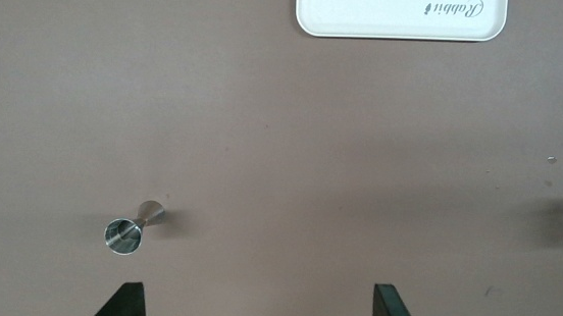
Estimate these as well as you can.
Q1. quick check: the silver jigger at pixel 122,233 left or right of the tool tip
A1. Left

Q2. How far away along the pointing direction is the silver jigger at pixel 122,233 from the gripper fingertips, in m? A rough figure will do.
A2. 0.34 metres

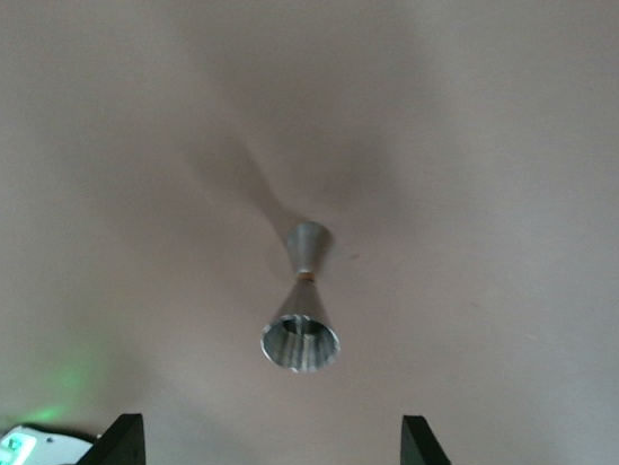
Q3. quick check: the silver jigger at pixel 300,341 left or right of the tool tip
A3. Right

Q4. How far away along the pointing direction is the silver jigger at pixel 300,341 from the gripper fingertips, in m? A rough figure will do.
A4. 0.12 metres

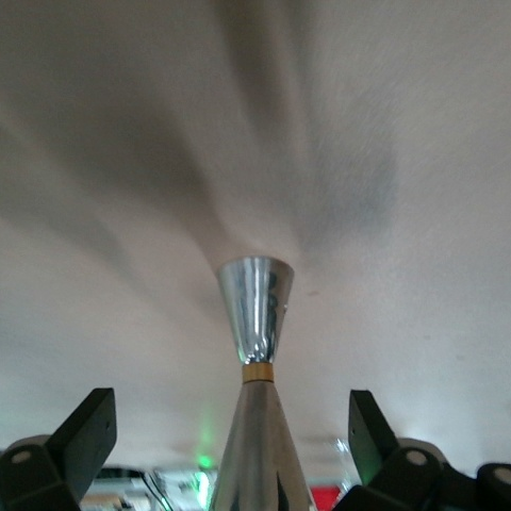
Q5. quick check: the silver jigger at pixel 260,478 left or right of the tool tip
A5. Right

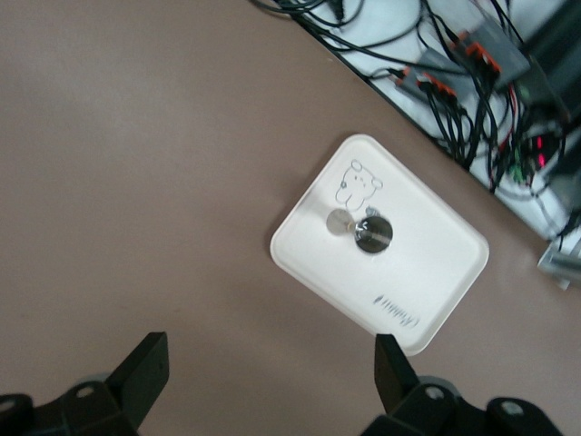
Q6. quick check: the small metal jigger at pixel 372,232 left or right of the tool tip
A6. Right

